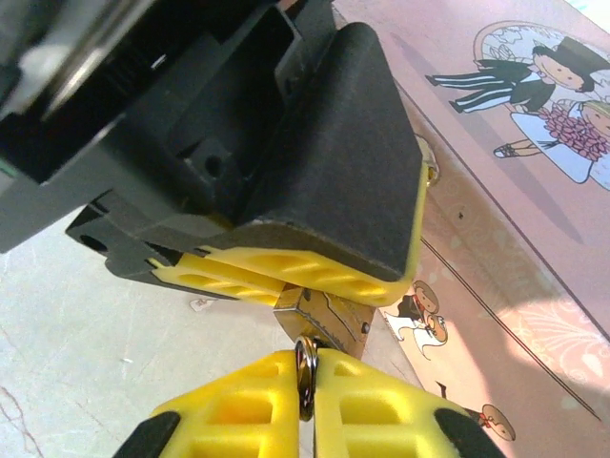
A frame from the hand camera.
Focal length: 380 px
In the image, which vertical direction moves the gripper toward the tiny brass-bodied padlock?
Answer: Up.
To avoid the tiny grey metal key, does the gripper need to move down or up in the image?
Answer: Down.
